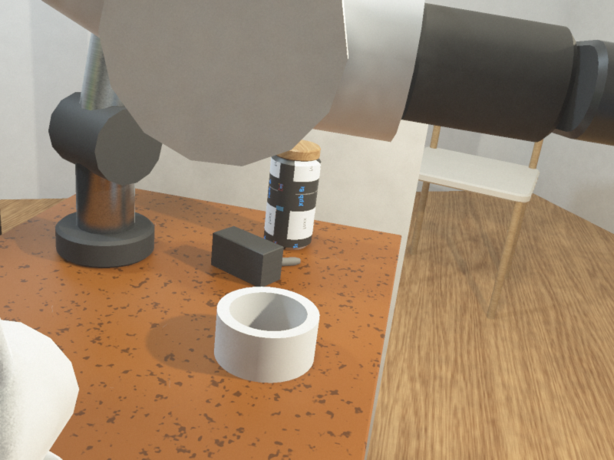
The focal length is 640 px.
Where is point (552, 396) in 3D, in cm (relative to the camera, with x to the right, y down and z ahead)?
(70.0, 47.6, 183.1)

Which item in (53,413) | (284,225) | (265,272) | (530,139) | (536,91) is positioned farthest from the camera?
(284,225)

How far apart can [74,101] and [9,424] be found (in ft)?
1.63

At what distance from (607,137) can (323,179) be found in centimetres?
82.8

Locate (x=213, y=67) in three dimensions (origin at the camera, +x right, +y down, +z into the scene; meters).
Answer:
(-0.034, -0.059, 0.232)

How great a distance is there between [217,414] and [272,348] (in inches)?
2.98

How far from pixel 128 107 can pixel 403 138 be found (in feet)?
2.66

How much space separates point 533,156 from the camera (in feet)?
7.79

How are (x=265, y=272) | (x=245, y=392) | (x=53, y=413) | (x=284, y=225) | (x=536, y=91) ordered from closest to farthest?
(x=536, y=91) → (x=53, y=413) → (x=245, y=392) → (x=265, y=272) → (x=284, y=225)

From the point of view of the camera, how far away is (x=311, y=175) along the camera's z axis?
33.17 inches

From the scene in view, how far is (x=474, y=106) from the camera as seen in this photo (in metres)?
0.26

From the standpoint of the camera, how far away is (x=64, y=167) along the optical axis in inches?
109.81

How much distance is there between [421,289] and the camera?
2.39m

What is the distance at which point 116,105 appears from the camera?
0.72m

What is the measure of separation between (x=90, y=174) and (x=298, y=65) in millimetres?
572

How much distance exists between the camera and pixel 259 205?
1.10 metres

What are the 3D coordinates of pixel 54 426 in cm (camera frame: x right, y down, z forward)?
(-14.9, 11.6, 37.9)

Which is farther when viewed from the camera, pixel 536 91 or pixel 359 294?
pixel 359 294

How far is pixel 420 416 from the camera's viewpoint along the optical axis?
5.507 ft

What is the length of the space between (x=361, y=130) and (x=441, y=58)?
4.3 centimetres

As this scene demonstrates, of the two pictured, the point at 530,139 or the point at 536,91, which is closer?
the point at 536,91

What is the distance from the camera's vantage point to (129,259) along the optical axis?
775 millimetres
